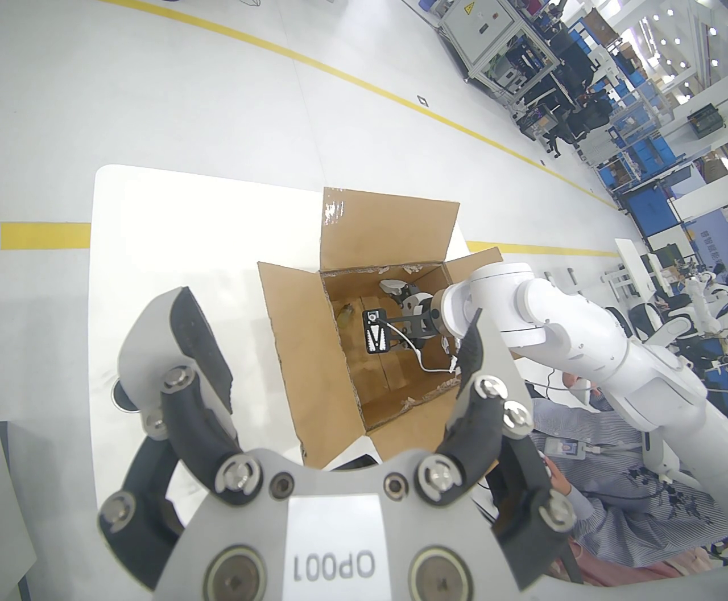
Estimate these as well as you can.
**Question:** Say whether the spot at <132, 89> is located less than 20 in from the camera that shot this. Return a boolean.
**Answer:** False

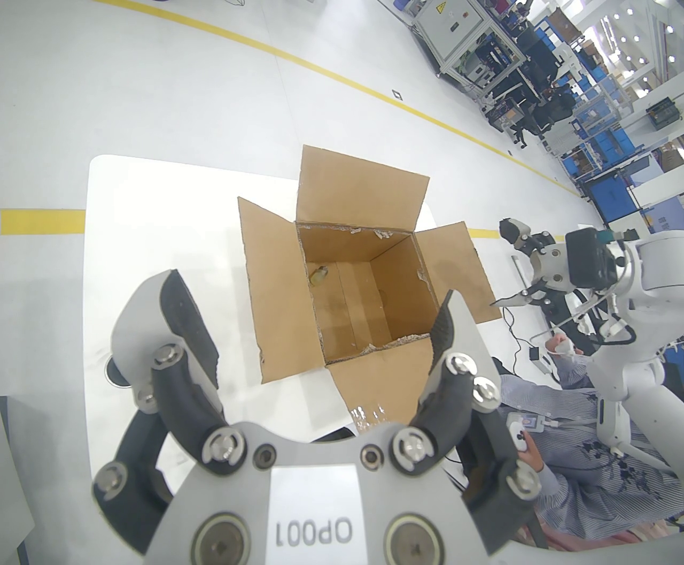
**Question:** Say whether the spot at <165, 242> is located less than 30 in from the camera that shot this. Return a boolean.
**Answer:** True

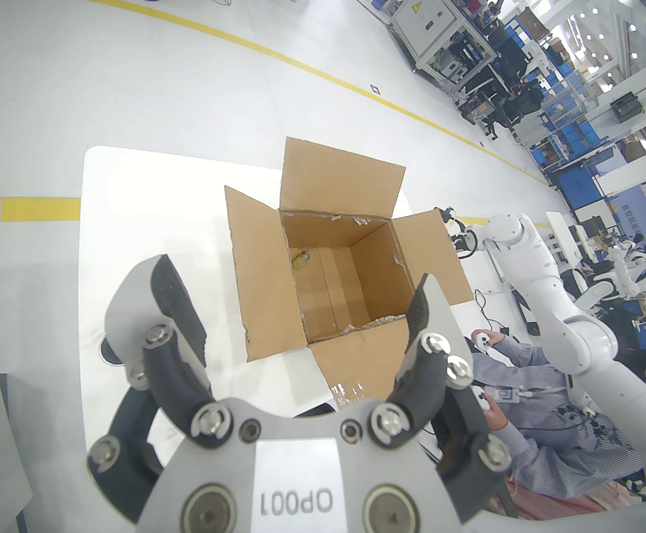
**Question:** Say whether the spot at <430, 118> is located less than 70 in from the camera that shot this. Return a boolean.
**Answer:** False

